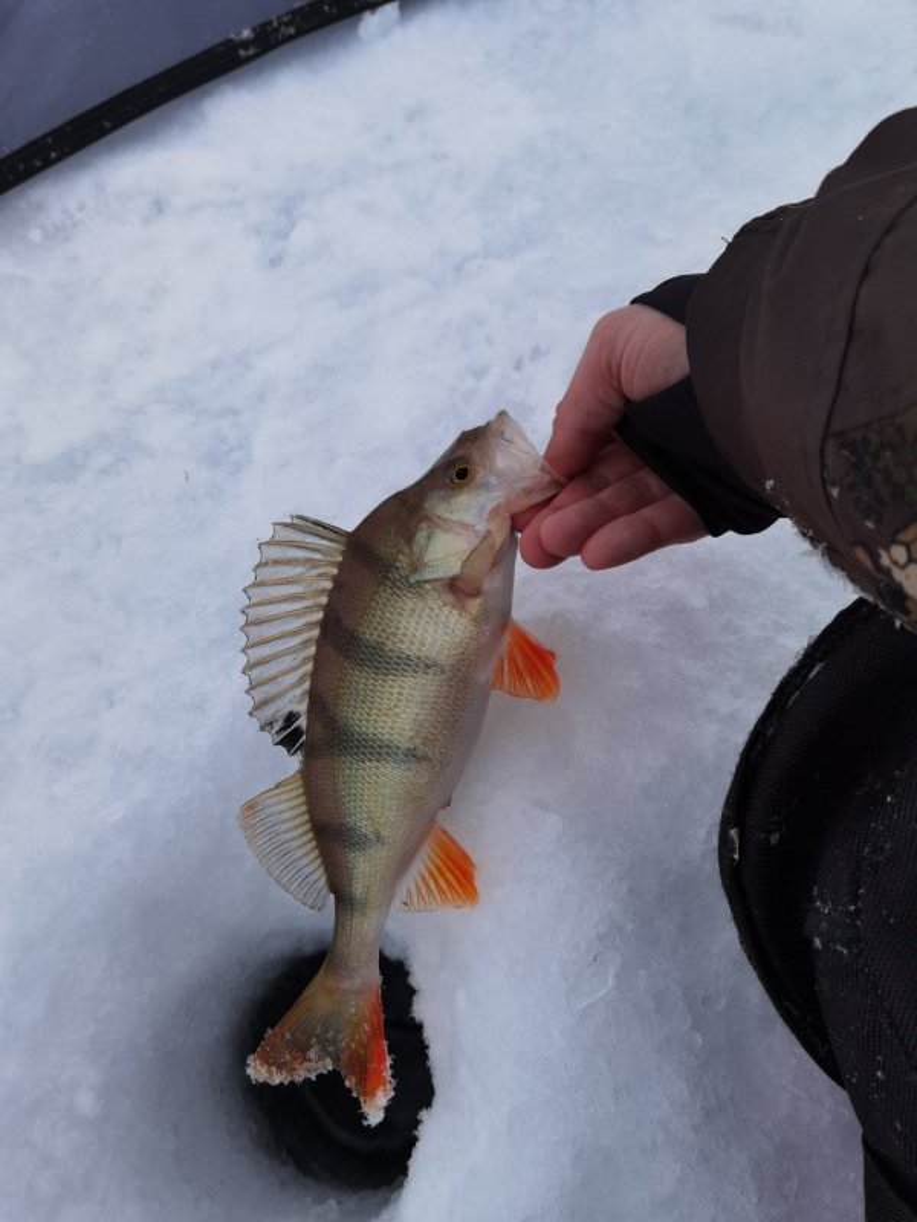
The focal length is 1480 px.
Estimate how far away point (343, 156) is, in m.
0.935
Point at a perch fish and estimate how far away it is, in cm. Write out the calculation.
Position in the image: (381, 723)
Edge pixels: (301, 1077), (460, 436)
Size in pixels = √((460 - 301)² + (1077 - 436)²) = 660 px
Real size ≈ 29.4 cm
Distance from the camera = focal length × real size / size in pixels = 1480 × 29.4 / 660 = 65.9 cm
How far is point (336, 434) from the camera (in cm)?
85.1
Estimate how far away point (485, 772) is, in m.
0.724
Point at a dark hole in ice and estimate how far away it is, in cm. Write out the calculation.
Position in the image: (332, 1105)
Edge pixels: (323, 952), (359, 1187)
Size in pixels = √((359 - 323)² + (1187 - 952)²) = 238 px
Real size ≈ 11.7 cm
Distance from the camera = focal length × real size / size in pixels = 1480 × 11.7 / 238 = 72.8 cm
